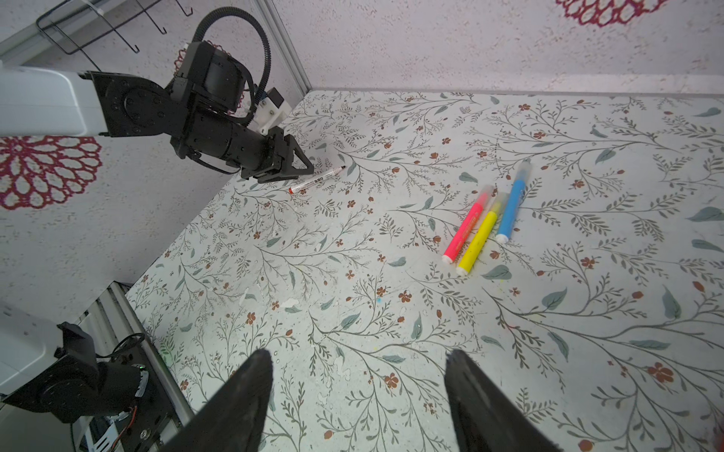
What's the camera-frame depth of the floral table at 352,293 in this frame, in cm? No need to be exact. Close to 38 centimetres.
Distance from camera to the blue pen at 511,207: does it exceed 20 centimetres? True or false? True
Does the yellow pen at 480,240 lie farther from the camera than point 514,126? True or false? False
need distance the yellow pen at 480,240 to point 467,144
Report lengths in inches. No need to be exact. Estimated: 8 inches.
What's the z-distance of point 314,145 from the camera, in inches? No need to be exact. The depth is 25 inches.
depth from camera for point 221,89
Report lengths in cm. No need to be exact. The depth is 33 centimetres.
